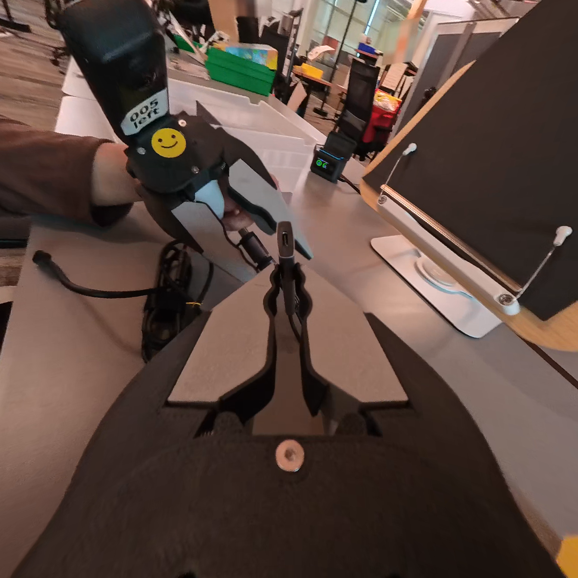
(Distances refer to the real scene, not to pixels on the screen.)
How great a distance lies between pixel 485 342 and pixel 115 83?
1.528ft

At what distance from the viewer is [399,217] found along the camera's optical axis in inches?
12.78

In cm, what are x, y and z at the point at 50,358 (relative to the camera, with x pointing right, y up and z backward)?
(-17.5, -5.1, -17.7)

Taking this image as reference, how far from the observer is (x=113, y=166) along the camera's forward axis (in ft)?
0.808

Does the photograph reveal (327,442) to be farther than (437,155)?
No

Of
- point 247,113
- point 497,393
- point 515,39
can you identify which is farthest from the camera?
point 247,113

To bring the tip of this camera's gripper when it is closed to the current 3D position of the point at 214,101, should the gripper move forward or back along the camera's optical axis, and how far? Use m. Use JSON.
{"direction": "forward", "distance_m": 0.327}

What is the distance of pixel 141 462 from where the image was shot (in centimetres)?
5.2

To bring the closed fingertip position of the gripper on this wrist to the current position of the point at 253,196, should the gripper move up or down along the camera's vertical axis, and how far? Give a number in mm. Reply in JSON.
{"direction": "up", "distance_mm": 63}

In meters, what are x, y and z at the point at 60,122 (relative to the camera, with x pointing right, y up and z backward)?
(-0.390, 0.284, -0.413)

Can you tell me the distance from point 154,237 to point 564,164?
0.464 metres

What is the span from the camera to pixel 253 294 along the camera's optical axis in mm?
106

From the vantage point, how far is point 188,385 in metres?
0.068

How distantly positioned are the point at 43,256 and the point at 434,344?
16.91 inches

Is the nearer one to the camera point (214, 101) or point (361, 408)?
point (361, 408)

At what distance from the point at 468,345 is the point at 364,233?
9.84 inches

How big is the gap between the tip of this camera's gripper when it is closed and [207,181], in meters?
0.118

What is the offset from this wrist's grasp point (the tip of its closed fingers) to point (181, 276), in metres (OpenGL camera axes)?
(-0.104, -0.002, -0.084)

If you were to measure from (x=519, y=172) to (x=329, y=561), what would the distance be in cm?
39.3

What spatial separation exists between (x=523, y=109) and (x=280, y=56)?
2344 mm

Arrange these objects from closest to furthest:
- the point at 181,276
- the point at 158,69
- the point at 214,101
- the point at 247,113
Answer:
the point at 158,69, the point at 181,276, the point at 214,101, the point at 247,113

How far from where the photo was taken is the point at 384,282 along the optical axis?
371 millimetres

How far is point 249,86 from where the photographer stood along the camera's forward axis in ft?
3.616

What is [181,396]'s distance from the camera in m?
0.065

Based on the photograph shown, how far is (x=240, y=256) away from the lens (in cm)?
19.2

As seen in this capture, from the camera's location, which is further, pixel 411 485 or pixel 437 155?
pixel 437 155

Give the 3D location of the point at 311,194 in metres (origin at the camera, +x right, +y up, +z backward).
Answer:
(0.048, 0.202, -0.520)
